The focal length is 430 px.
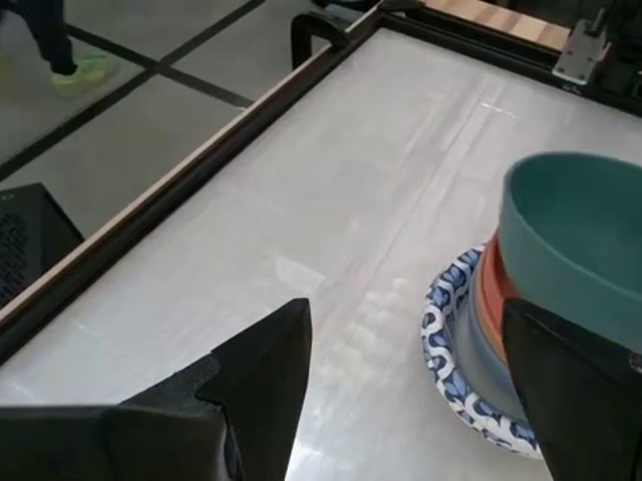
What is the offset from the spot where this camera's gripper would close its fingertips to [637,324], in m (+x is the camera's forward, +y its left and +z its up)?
(0.100, -0.143, -0.024)

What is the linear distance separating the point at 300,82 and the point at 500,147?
298 mm

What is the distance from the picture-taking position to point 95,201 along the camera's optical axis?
1589mm

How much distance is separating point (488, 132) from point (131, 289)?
1.580 feet

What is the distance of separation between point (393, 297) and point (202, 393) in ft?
1.21

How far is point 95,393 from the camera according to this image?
0.36 m

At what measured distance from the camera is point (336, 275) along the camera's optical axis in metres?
0.43

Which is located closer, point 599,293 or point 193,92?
point 599,293

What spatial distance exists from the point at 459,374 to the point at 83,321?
0.33 metres

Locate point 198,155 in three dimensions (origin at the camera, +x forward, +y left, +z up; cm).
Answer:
(51.8, 13.9, 9.8)

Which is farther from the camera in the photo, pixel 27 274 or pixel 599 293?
pixel 27 274

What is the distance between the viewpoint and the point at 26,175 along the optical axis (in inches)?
65.63

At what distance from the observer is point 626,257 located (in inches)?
11.80

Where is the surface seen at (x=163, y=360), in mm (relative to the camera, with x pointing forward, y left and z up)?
(381, 132, -102)

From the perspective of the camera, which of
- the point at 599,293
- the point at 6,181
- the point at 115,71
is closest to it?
the point at 599,293

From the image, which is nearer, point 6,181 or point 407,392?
point 407,392

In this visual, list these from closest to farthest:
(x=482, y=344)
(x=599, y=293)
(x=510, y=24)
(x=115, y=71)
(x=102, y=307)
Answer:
1. (x=599, y=293)
2. (x=482, y=344)
3. (x=102, y=307)
4. (x=510, y=24)
5. (x=115, y=71)

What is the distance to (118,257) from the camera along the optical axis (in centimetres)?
44.7

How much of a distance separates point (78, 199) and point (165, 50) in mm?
1014

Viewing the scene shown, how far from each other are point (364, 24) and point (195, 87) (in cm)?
147.8

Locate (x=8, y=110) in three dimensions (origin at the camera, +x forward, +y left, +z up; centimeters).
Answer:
(189.3, 126.2, 53.1)

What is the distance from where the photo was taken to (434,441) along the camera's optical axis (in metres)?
0.33

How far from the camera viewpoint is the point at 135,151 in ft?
5.74

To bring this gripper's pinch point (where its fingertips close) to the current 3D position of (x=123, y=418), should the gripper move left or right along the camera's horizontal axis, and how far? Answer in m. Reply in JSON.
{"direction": "left", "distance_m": 0.039}

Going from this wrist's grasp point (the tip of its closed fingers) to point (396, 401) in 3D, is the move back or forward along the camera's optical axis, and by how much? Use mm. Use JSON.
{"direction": "forward", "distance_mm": 246}

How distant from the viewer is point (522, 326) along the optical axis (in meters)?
0.09

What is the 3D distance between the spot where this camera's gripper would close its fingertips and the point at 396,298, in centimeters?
31.6
